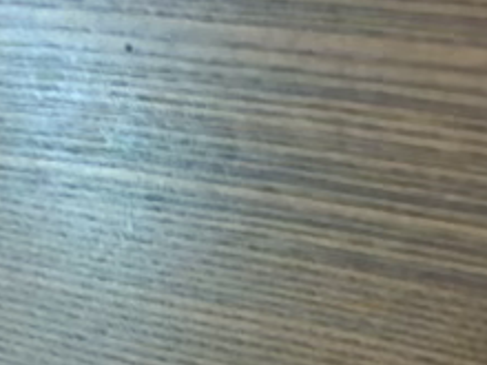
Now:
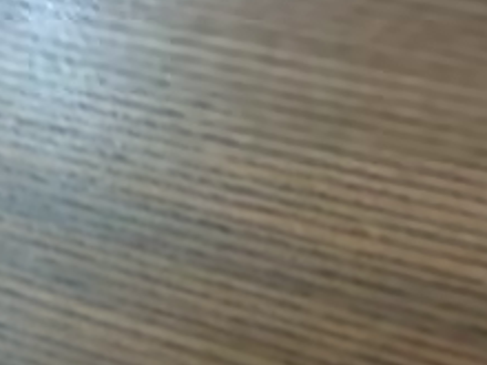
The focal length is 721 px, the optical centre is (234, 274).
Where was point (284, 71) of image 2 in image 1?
[157, 307]
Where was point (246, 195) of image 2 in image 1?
out of view
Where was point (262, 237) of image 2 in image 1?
out of view
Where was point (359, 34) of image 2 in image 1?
[209, 280]
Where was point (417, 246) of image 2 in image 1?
out of view
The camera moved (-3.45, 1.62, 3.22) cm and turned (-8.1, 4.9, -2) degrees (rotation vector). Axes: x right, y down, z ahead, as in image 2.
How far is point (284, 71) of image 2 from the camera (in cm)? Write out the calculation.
In image 1: (157, 307)
Lens distortion: small
Corrected for the turn = (157, 307) rotated by (8.1, -4.9, 2) degrees = (94, 201)
Disparity in x = 94 − 284 = -190 px
Pixels from centre = 94 − 234 = -140 px
Depth = (focal length × move right − pixels from centre × move ahead) / disparity = (721 × (-3.45) − (-140) × 3.22) / (-190) = (-2487.45 − (-450.8)) / (-190) = -2036.65 / (-190) = 10.7 cm
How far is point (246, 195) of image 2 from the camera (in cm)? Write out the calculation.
In image 1: out of view, so can't triangulate
Depth by eye ≈ 11.3 cm
